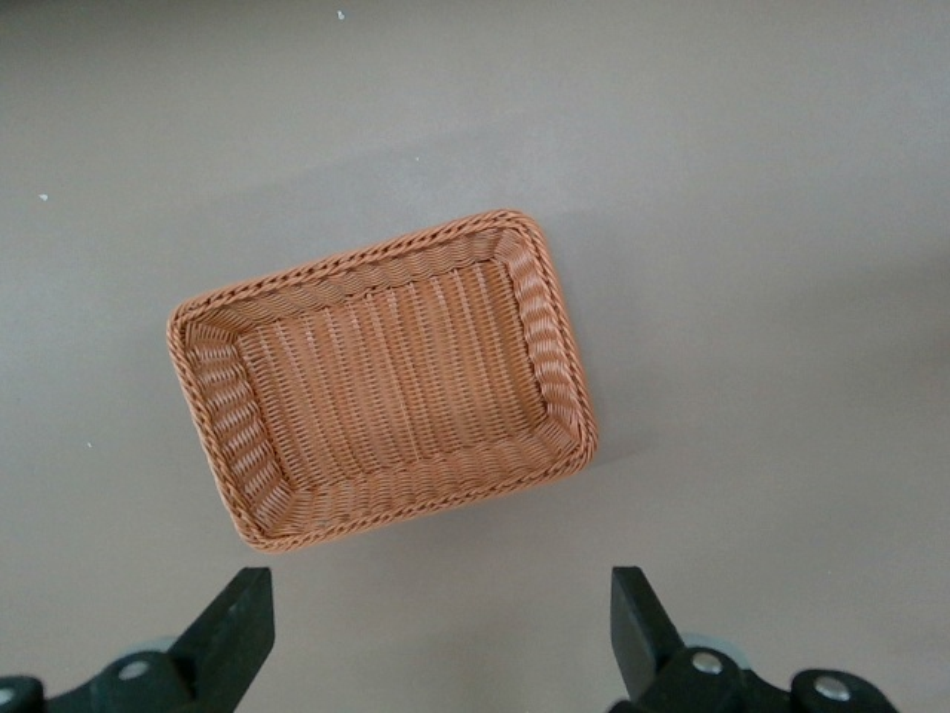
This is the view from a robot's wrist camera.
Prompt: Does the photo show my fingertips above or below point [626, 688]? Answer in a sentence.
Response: The fingertips appear above point [626, 688] in the photo.

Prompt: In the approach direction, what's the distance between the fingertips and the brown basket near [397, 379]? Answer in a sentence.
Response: Moving straight along its axis, the tool tip reaches the level of the brown basket near [397, 379] after 40.0cm.

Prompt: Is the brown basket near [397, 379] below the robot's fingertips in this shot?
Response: No.

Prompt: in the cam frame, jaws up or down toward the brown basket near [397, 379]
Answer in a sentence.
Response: In the gripper's camera frame, the direction toward the brown basket near [397, 379] is up.

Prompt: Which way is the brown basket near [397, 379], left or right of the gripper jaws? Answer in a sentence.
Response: Relative to my fingers, the brown basket near [397, 379] is on my left.

